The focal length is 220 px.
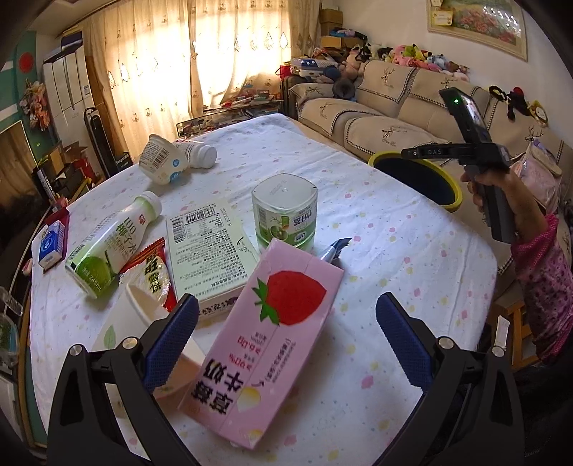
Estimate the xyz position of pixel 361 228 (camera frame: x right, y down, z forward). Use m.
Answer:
(0.086, -0.009, 0.237)

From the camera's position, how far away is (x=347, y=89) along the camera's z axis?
6.019 ft

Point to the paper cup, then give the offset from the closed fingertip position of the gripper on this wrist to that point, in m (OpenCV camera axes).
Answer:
[122,322], offset (-0.097, 0.017, -0.032)

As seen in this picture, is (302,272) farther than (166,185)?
No

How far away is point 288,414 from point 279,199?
158 mm

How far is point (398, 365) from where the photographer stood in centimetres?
13.2

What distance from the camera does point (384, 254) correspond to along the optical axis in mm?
210

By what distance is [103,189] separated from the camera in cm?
31.3

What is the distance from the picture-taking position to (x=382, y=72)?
1.497 metres

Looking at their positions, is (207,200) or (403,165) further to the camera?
(403,165)

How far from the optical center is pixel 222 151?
39.1 centimetres

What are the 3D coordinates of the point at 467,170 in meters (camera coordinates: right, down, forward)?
(0.259, -0.094, 0.221)

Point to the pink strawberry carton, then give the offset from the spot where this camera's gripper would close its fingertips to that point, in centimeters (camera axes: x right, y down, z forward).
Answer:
(264, 341), offset (-1.0, 1.9, -2.7)

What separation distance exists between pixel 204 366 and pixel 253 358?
0.027m

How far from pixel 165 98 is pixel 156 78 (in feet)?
0.994

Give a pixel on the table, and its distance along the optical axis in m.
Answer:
(412, 251), 0.210 m

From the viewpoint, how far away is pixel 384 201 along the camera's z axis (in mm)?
271

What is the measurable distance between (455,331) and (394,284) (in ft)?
0.261

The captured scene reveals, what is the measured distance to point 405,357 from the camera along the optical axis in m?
0.072

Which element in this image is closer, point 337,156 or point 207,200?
point 207,200
